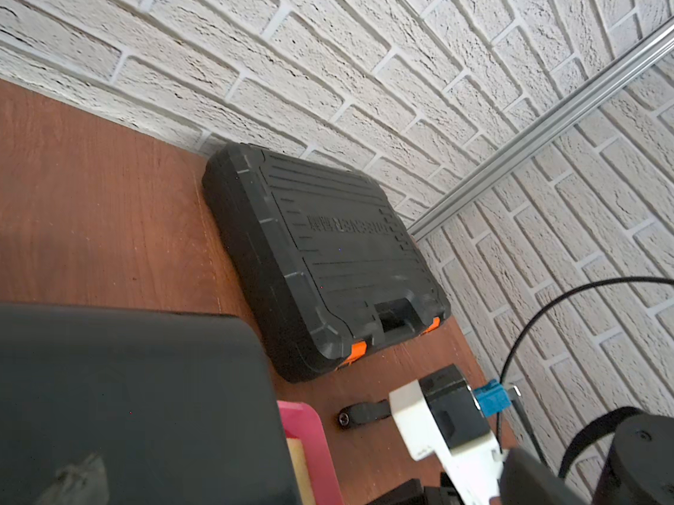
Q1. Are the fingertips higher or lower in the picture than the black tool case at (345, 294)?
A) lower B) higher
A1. A

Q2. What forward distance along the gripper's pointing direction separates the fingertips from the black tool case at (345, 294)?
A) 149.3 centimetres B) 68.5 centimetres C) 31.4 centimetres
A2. C

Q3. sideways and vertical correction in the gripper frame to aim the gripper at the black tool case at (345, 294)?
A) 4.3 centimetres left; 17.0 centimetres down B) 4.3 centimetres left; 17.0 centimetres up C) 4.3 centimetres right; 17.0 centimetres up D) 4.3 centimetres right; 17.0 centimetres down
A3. D

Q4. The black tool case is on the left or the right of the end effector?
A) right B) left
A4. A

